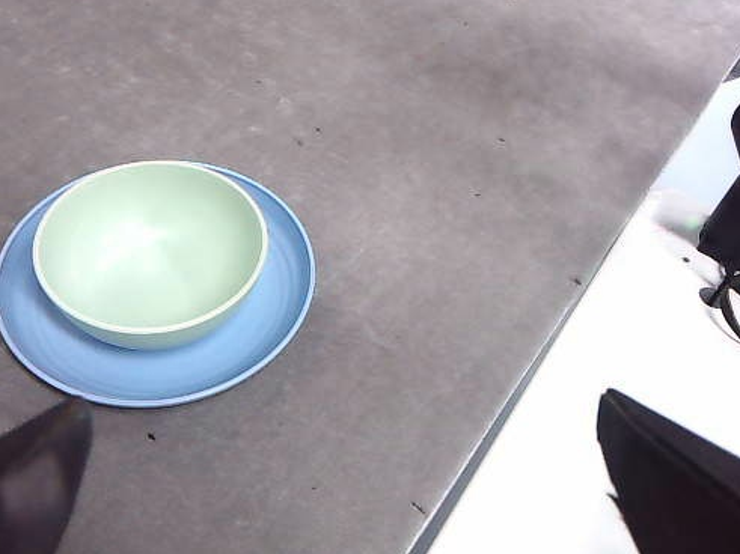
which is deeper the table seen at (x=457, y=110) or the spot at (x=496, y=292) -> table seen at (x=457, y=110)
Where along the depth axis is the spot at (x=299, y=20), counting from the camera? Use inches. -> 27.3
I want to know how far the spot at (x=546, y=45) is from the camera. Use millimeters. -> 727
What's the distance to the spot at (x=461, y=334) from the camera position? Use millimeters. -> 478
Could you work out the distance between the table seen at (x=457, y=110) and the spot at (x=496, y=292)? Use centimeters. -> 21.2
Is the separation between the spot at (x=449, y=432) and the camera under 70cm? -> yep
